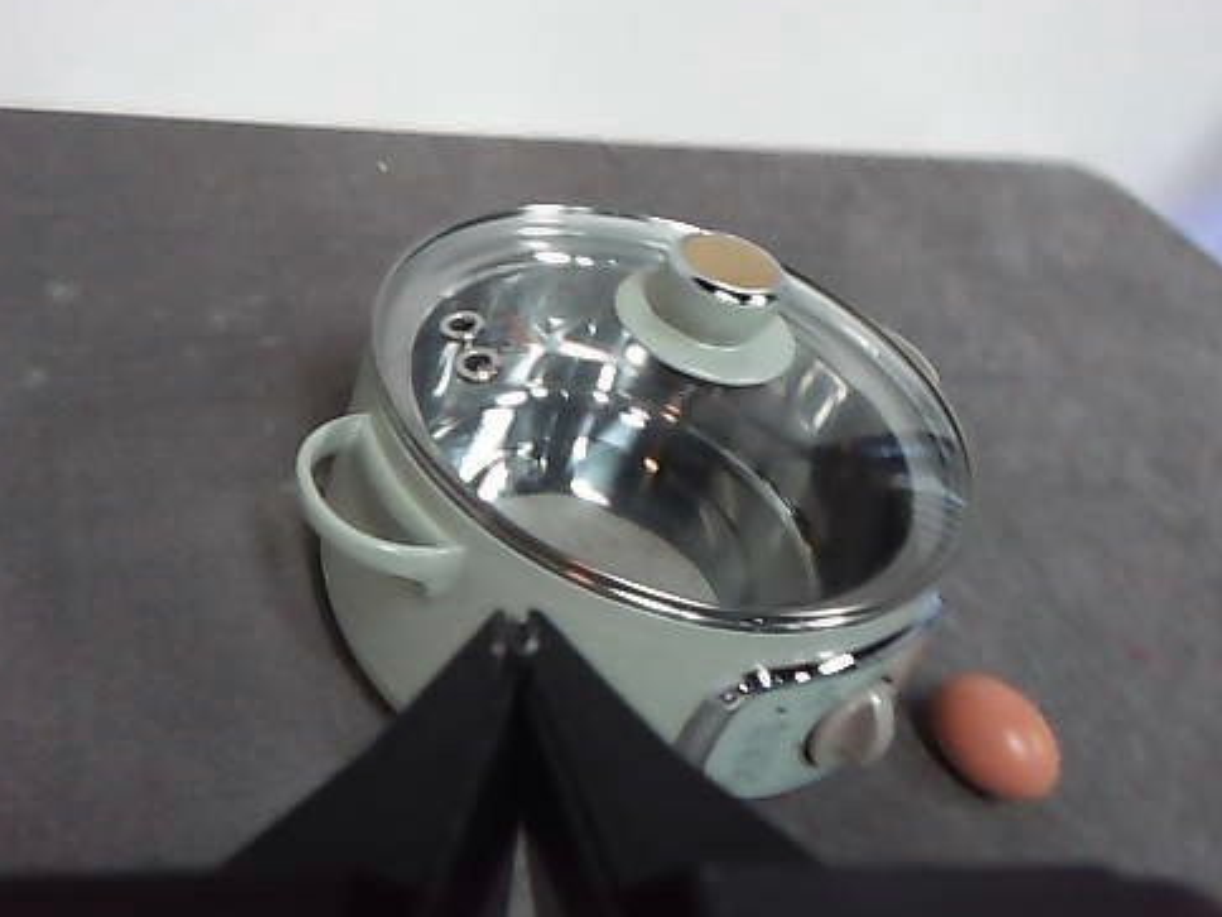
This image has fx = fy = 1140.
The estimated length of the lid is 23.4 cm.
